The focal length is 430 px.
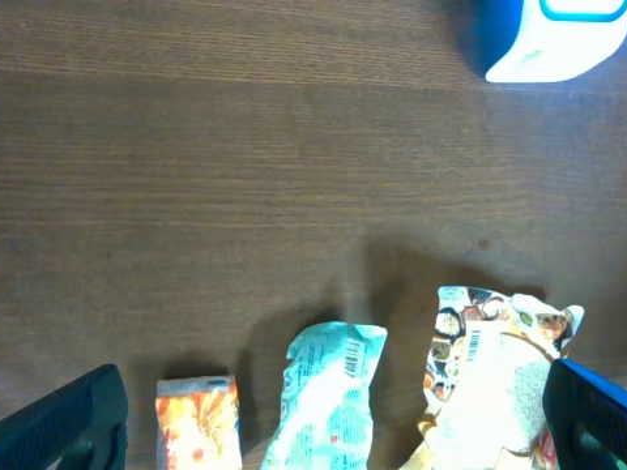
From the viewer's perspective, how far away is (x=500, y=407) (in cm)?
31.9

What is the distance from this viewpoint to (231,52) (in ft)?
0.994

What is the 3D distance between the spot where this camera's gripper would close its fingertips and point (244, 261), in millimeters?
222

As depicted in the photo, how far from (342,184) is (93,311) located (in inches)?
7.67

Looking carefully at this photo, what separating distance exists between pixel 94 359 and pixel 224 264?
0.107 m

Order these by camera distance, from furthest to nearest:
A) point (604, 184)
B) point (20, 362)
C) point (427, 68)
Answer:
point (604, 184), point (427, 68), point (20, 362)

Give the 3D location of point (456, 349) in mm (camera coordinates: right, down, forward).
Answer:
(98, 78, 285)

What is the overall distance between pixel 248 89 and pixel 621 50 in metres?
0.329

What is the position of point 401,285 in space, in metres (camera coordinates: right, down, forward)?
(0.070, 0.040, 0.332)

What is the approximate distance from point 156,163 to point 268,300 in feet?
0.407

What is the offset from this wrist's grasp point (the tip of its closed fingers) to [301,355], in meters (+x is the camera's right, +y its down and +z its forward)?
(-0.013, 0.049, 0.197)

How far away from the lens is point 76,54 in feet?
0.941

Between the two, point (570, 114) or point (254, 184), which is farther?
point (570, 114)

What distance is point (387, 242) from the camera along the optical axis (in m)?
0.328

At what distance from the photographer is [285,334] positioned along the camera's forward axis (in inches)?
12.50

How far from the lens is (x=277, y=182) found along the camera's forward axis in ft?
1.024

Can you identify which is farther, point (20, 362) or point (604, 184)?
point (604, 184)

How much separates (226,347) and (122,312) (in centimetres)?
7.5

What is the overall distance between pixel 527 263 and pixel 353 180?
167 mm

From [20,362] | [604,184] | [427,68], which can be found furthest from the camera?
[604,184]

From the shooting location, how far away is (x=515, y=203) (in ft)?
1.134

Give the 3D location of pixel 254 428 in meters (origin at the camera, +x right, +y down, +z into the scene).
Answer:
(-0.043, 0.144, 0.316)

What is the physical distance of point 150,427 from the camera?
0.304 meters

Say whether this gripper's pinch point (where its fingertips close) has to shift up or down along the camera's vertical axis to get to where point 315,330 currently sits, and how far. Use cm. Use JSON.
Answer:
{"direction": "down", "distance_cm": 3.5}

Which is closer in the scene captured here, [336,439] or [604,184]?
[336,439]

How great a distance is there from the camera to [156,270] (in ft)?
0.986

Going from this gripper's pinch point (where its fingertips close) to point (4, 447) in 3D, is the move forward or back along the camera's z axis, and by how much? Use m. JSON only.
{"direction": "back", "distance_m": 0.030}
